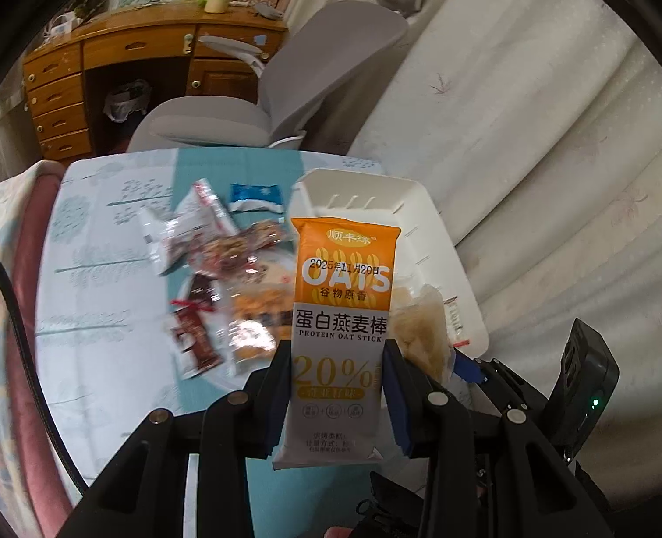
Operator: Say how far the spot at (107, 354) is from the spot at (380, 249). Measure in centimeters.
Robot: about 32.5 cm
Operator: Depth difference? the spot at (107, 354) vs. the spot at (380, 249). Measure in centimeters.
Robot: about 11.4 cm
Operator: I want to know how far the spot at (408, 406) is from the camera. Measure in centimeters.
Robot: about 7.3 cm
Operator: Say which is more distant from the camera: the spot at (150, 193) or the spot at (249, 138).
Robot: the spot at (249, 138)
